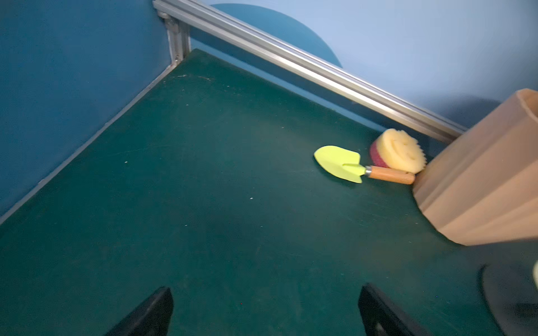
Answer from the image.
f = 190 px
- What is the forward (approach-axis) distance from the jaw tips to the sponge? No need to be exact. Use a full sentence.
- Only counting the approach direction, the sponge is forward of the fingertip plane by 29 centimeters.
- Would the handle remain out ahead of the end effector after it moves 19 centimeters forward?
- yes
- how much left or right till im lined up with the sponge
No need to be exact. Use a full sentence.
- Taken left-right from the claw, the sponge is located 26 centimeters to the right.
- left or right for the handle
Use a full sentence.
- To line up with the handle, the gripper must shift right.
